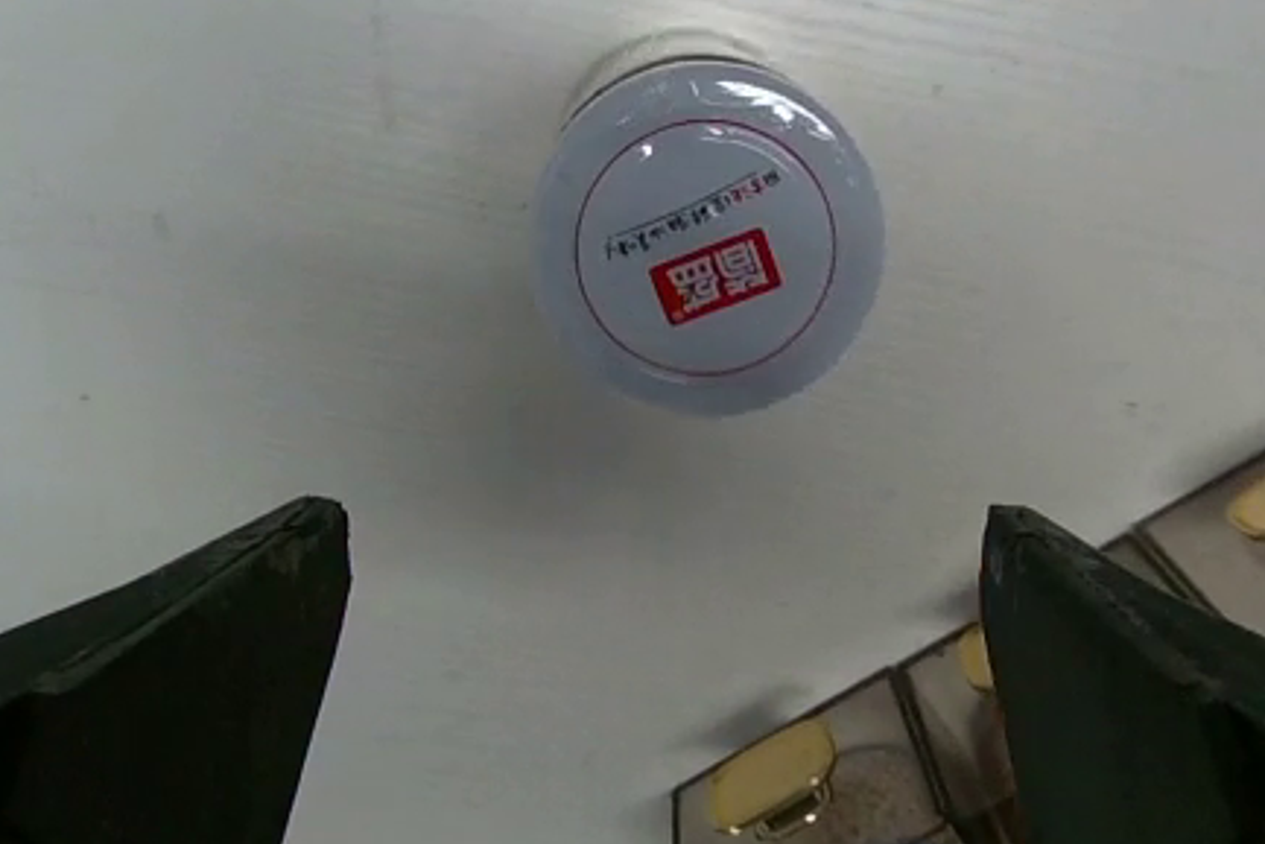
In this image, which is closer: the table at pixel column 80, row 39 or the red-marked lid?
the red-marked lid
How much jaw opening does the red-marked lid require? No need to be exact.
around 58 mm
